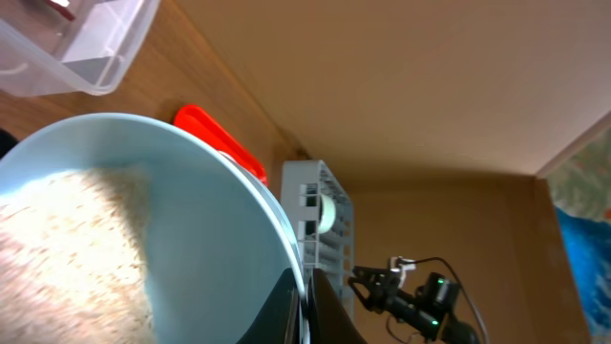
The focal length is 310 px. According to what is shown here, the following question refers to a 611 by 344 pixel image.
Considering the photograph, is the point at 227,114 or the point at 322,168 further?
the point at 322,168

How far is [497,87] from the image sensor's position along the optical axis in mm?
606

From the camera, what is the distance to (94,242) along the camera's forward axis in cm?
12.0

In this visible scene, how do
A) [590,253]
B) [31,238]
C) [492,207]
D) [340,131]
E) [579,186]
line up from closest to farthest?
[31,238], [340,131], [492,207], [590,253], [579,186]

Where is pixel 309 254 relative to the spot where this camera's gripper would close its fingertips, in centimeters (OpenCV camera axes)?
(1.0, 15.9, 63.6)

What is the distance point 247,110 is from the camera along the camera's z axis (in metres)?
0.66

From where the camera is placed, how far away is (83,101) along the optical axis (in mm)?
321

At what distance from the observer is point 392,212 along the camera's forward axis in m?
1.21

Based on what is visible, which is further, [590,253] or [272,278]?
[590,253]

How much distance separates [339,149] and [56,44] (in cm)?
70.6

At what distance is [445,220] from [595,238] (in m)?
1.78

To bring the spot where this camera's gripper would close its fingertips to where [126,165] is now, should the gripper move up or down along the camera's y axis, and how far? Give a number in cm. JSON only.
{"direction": "up", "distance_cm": 3.6}

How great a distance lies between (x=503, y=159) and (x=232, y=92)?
2.632 feet

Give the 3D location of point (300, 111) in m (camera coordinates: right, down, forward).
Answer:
(-0.014, -0.146, 0.739)

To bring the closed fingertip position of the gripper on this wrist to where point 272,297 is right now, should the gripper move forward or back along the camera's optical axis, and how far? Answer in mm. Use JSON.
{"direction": "back", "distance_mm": 22}

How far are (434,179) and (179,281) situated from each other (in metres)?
1.09

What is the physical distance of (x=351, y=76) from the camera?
0.61 metres

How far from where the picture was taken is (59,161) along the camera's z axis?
0.11 meters

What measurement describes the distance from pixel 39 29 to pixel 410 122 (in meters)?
0.69

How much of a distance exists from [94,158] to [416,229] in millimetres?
1172

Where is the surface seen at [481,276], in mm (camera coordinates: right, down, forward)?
(591, 349, 1035)

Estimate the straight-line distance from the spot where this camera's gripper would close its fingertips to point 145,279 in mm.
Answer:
73

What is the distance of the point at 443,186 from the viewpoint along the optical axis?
115.3 cm

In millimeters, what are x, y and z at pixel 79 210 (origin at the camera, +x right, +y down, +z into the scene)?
(-87, 15, 119)

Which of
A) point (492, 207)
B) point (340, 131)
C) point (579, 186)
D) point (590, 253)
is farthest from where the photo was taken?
point (579, 186)

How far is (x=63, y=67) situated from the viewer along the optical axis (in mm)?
210

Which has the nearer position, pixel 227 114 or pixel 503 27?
pixel 503 27
